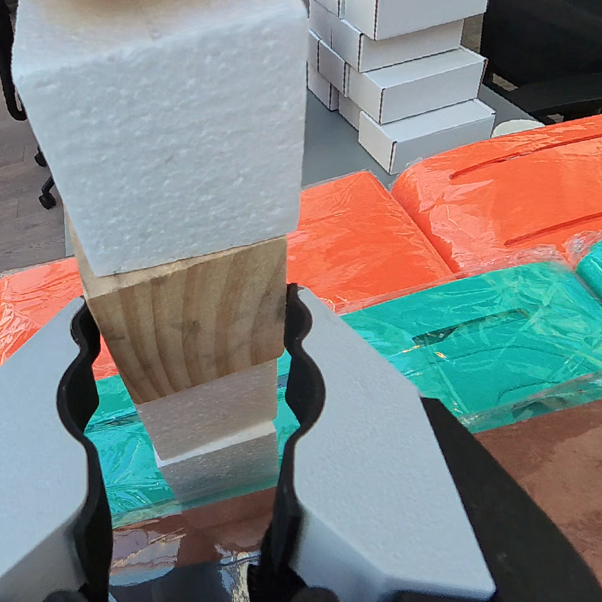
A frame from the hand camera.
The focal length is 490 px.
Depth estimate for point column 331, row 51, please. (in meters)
0.848 meters.
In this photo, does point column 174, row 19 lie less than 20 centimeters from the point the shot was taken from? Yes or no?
Yes.
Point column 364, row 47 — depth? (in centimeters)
75.5 centimeters.
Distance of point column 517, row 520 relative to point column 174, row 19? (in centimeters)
9.2 centimeters.
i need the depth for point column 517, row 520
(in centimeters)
7.6 centimeters.
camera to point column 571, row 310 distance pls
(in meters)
0.310 meters.
